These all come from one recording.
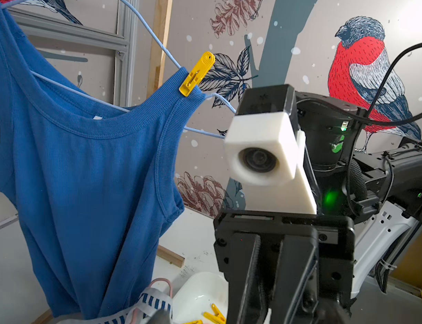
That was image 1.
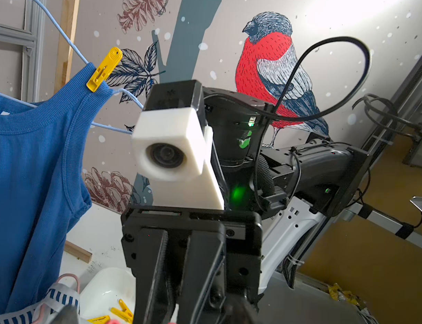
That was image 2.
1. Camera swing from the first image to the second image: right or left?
right
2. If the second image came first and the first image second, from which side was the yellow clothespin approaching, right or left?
left
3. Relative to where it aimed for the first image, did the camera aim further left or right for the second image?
right
